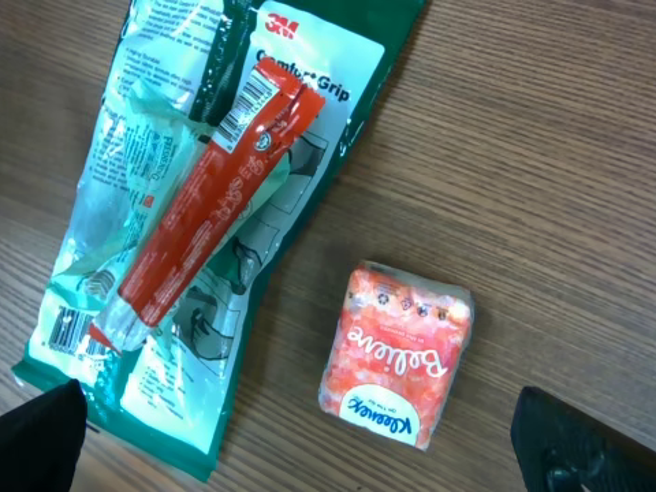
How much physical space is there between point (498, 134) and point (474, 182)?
2.3cm

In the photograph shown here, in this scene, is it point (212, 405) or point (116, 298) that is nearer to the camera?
point (116, 298)

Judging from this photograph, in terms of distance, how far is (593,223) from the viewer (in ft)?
0.65

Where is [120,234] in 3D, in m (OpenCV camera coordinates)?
(-0.105, -0.006, 0.218)

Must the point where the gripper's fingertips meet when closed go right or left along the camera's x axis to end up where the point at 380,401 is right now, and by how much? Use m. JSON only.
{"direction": "right", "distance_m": 0.030}

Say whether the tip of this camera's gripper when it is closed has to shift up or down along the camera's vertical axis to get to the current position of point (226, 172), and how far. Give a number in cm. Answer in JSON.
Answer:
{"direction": "up", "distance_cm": 6.4}

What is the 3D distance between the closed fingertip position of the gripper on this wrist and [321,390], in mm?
124

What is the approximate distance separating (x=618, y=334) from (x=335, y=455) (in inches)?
5.93

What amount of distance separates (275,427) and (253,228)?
4.61 inches

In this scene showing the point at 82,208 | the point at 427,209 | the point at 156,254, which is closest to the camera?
the point at 156,254

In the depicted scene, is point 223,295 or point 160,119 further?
point 223,295

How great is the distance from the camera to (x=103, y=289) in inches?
8.09

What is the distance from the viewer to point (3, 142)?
26.9 centimetres

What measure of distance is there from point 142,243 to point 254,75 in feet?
0.29

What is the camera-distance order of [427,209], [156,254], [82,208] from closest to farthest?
[156,254] < [427,209] < [82,208]

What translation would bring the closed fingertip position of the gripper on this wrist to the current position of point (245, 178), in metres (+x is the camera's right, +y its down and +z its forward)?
(-0.027, -0.062, 0.082)

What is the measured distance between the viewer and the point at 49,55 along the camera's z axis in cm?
25.1

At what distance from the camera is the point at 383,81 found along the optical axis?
0.664 feet

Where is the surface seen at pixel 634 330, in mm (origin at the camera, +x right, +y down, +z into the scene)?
(132, 36, 199)

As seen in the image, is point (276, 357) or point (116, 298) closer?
point (116, 298)

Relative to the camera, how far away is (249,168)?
176 millimetres

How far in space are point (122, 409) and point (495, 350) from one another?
8.39 inches

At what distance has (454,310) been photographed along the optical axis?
189 millimetres

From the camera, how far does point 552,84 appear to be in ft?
0.63

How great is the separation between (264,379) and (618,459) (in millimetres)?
200

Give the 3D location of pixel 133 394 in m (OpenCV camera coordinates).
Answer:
(-0.115, 0.087, 0.253)

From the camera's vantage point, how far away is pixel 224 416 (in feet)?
0.79
